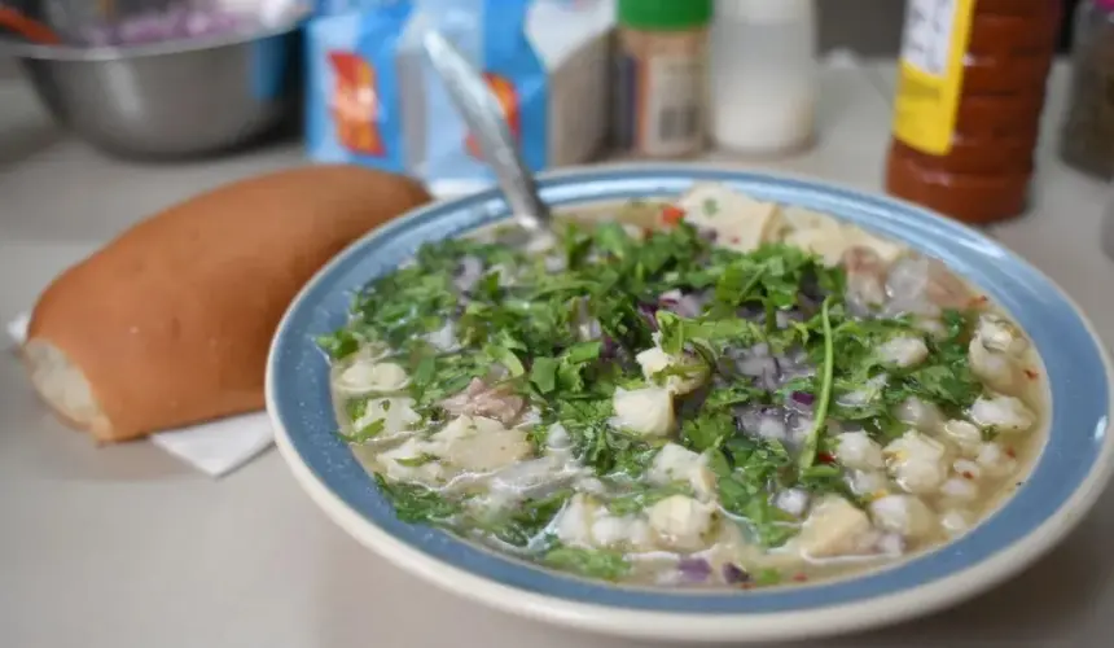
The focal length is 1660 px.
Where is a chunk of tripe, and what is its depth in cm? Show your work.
Location: (479, 443)
Edge pixels: (429, 442), (533, 447)
Apparent size = √((533 − 429)² + (447 − 442)²) = 104 px
True size ≈ 3.1 cm
Depth = focal length × true size / apparent size = 1660 × 3.1 / 104 = 49.5 cm
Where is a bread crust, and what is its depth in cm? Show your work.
Location: (202, 294)
Edge pixels: (47, 399), (389, 174)
Apparent size = √((389 − 47)² + (399 − 174)²) = 409 px
True size ≈ 14.2 cm
Depth = focal length × true size / apparent size = 1660 × 14.2 / 409 = 57.6 cm
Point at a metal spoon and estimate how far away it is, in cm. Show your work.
Location: (490, 131)
Edge pixels: (433, 30), (544, 232)
Apparent size = √((544 − 433)² + (232 − 30)²) = 230 px
True size ≈ 9.0 cm
Depth = focal length × true size / apparent size = 1660 × 9.0 / 230 = 65.0 cm
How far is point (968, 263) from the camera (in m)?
0.584
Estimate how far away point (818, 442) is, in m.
0.496
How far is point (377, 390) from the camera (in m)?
0.530
